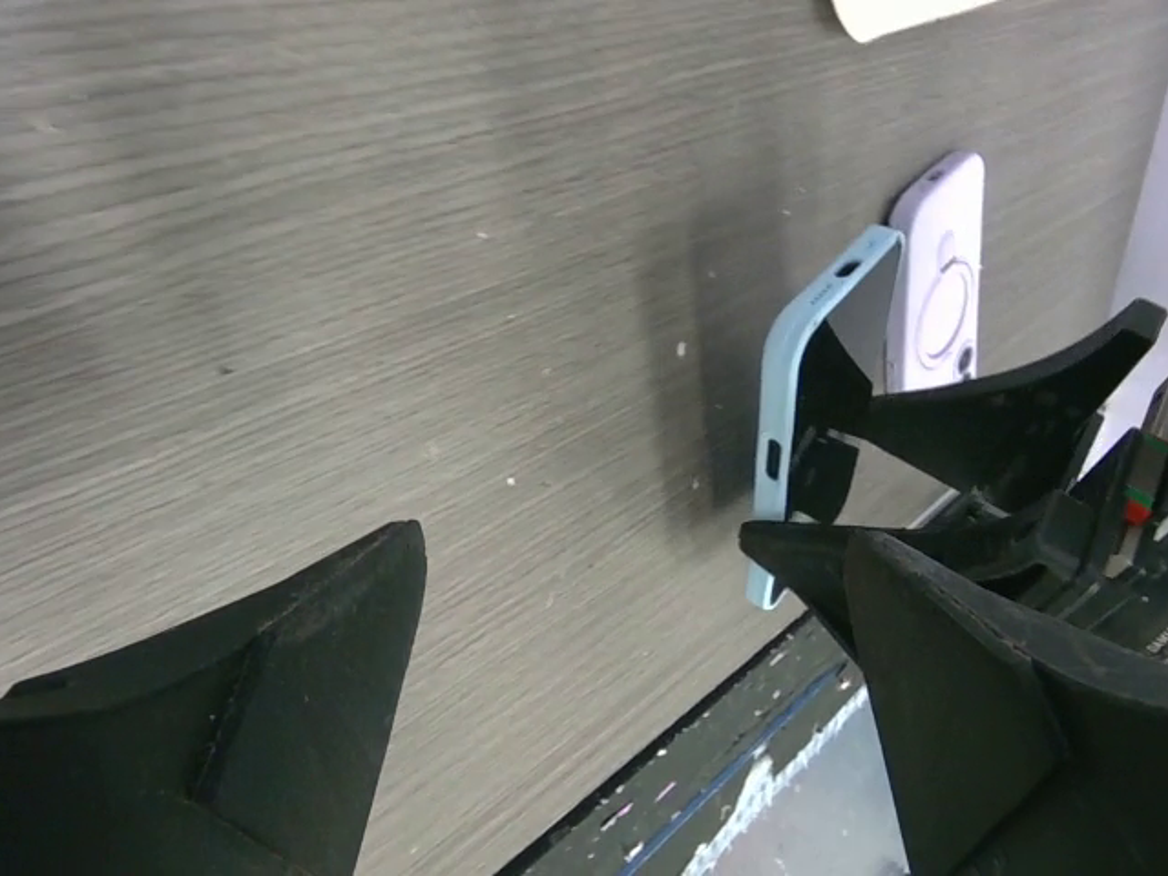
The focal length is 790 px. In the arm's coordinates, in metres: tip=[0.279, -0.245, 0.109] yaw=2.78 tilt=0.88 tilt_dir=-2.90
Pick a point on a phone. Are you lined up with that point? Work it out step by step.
Phone: at (938, 208)
Where the gripper would land, going straight down: (385, 406)
Gap right in the picture ≈ 0.272 m
Gap up in the picture ≈ 0.028 m
Picture right, in the arm's axes = (cos(yaw), sin(yaw)) = (cos(2.78), sin(2.78)) = (-0.935, 0.354)
Picture up, in the arm's axes = (-sin(yaw), cos(yaw)) = (-0.354, -0.935)
Move = gap right * picture right + gap up * picture up = 0.272 * (-0.935, 0.354) + 0.028 * (-0.354, -0.935) = (-0.264, 0.070) m
Target = tip + move = (0.279, -0.245) + (-0.264, 0.070) = (0.015, -0.175) m
Distance to move = sqrt((-0.264)^2 + 0.070^2) = 0.273 m
Lined up (within 0.02 m)? 0.273 >= 0.02, so no
